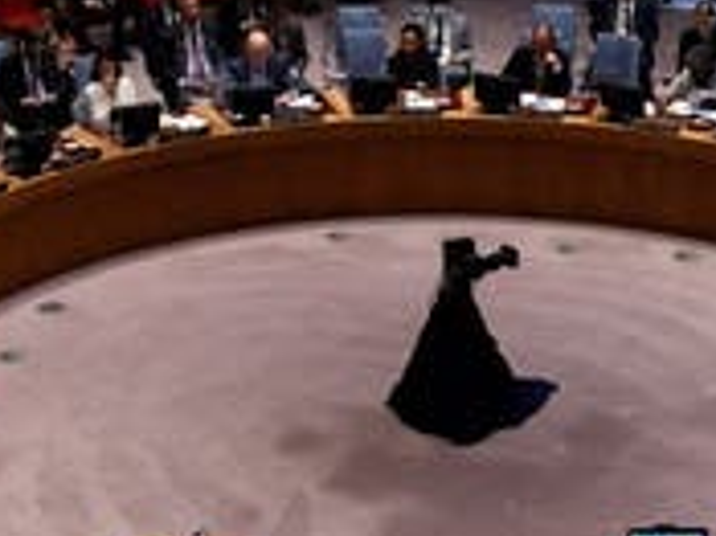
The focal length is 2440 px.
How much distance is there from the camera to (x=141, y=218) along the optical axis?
16.3 metres

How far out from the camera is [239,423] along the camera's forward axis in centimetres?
1366

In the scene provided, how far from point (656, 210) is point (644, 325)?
1.65 meters

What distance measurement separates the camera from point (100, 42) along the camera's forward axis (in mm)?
20855

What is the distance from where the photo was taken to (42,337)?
1500 centimetres

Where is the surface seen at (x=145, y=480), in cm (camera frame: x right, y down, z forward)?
(-111, 112, 1300)

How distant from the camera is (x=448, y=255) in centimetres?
1314

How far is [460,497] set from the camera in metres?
12.7

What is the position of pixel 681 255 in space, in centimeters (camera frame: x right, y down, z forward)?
(214, -8, 1609)

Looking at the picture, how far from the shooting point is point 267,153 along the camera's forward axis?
16557 mm

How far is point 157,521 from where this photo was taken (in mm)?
12517

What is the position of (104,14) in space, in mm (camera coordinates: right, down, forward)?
(-2064, -2079, 20363)

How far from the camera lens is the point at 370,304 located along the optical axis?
15408 millimetres

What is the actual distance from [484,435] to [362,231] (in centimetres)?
362
